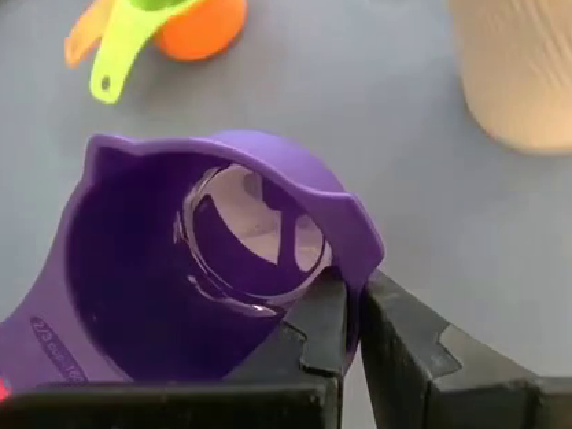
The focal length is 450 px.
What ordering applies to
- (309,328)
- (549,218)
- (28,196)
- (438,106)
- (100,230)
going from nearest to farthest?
(309,328)
(100,230)
(549,218)
(438,106)
(28,196)

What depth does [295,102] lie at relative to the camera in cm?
31.8

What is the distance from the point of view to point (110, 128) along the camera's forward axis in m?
0.37

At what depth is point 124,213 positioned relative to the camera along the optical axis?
5.03 inches

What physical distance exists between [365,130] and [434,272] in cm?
10.4

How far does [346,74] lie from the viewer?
1.026 feet

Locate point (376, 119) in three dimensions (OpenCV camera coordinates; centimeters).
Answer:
(6.0, -6.3, 29.3)

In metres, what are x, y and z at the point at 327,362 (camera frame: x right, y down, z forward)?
(0.006, 0.021, 0.062)

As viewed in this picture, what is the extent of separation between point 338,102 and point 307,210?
0.23m

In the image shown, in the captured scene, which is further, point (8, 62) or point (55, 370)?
point (8, 62)

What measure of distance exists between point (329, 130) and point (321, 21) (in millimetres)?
96

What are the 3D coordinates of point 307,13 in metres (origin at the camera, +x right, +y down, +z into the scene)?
(0.017, -0.155, 0.342)

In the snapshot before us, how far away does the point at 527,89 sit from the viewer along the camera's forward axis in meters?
0.19

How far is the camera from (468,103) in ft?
0.87

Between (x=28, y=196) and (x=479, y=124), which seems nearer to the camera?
(x=479, y=124)

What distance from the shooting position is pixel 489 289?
0.771 ft

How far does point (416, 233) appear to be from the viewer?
0.849ft

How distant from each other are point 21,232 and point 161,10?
0.20 metres

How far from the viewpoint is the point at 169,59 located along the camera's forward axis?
37.1 cm

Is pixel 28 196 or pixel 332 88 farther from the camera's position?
pixel 28 196

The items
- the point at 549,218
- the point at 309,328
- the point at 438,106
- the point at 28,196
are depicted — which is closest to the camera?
the point at 309,328

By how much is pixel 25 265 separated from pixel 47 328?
0.26m

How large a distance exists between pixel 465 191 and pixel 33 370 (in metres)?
0.23
